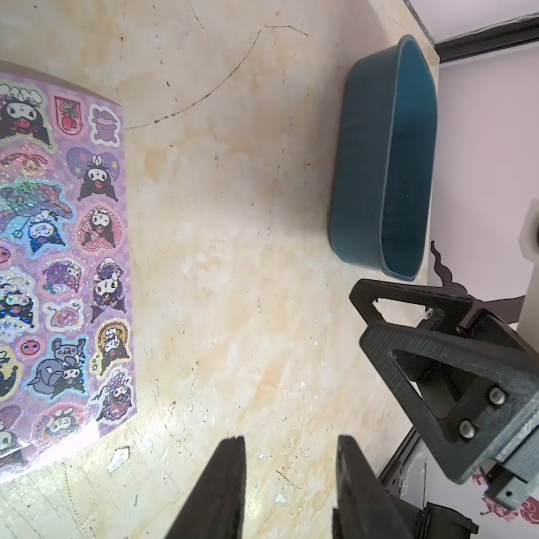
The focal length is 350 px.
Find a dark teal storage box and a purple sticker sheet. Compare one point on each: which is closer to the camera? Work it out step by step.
Dark teal storage box: at (378, 216), depth ≈ 33.3 cm
Purple sticker sheet: at (11, 147), depth ≈ 15.2 cm
Compare the depths: 15.2 < 33.3
Closer to the camera: purple sticker sheet
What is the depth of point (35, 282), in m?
0.163
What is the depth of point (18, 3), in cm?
15.2
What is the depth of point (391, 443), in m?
0.629
